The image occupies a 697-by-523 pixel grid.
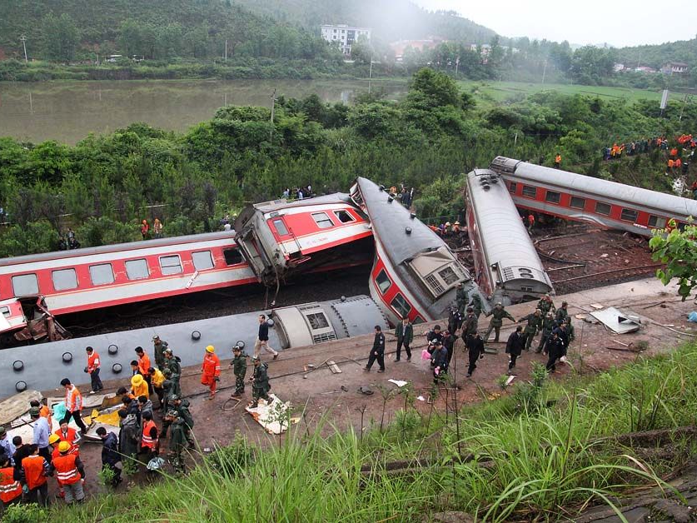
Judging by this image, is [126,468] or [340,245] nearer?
[126,468]

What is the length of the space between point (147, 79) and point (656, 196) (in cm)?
5881

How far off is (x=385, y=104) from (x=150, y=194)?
1919 cm

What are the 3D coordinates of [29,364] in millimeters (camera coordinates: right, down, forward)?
(-6378, 2056, 10976)

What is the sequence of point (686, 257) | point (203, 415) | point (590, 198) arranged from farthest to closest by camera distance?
point (590, 198)
point (203, 415)
point (686, 257)

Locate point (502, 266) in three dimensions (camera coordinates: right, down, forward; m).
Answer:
(4.34, 0.15, 15.53)

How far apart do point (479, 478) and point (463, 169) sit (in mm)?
27547

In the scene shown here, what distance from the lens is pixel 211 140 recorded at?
30.3m

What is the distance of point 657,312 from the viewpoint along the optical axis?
15.0 m

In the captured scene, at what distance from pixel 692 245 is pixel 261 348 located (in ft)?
29.6

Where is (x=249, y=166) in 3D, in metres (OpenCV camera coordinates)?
(-5.19, -4.95, 28.81)

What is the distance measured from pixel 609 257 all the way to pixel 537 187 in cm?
468

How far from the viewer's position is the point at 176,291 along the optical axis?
16153mm

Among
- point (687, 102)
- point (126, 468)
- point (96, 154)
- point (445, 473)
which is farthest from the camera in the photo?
point (687, 102)

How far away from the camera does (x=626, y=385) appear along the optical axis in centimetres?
656

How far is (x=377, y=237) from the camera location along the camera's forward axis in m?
17.0

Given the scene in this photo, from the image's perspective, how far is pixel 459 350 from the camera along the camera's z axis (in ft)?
43.6

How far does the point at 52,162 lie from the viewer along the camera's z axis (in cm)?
2498

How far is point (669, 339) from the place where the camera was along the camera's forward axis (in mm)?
13241

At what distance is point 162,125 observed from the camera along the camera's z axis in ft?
147

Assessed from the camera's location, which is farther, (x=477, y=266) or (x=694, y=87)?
(x=694, y=87)

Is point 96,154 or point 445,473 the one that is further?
point 96,154

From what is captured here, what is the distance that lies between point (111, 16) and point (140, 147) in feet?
187
